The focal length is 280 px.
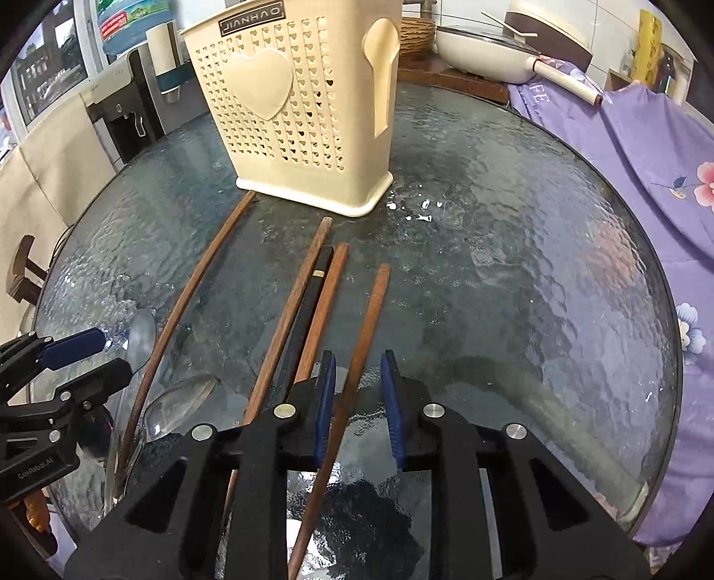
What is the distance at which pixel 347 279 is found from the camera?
16.4 centimetres

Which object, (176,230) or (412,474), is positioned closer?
(412,474)

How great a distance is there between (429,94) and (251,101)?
37.0cm

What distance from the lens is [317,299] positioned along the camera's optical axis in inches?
5.99

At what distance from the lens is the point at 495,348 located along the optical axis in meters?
0.135

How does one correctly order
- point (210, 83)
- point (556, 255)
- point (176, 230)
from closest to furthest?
point (210, 83)
point (556, 255)
point (176, 230)

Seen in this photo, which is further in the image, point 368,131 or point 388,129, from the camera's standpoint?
point 388,129

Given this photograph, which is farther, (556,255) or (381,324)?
(556,255)

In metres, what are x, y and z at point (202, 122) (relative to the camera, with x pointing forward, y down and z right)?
(0.370, -0.298, -0.277)

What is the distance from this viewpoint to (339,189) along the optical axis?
0.589 ft

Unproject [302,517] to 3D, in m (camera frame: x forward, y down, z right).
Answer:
(0.092, 0.106, -0.025)

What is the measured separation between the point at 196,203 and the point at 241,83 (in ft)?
0.437

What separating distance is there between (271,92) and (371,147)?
0.073 meters

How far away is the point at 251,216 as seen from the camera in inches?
7.91

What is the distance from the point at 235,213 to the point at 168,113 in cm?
80.0

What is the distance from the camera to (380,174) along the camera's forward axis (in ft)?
0.639

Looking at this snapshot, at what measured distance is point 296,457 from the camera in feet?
0.209

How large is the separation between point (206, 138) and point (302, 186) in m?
0.259

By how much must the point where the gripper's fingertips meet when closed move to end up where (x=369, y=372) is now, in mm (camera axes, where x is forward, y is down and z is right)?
(3, 6, 5)

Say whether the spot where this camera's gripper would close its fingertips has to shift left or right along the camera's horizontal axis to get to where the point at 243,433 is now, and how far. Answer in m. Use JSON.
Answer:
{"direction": "left", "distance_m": 0.034}

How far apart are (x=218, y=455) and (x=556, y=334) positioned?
0.592 ft

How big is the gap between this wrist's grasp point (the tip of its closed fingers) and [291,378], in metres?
0.035

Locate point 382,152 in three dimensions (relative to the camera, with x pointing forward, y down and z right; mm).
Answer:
(177, -95, 19)

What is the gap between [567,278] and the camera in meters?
0.157

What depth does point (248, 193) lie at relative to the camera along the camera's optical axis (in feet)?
0.700

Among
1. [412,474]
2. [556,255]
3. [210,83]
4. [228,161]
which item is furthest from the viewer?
[228,161]

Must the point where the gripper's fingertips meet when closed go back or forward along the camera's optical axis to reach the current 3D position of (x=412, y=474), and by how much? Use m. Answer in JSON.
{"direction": "back", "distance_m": 0.026}
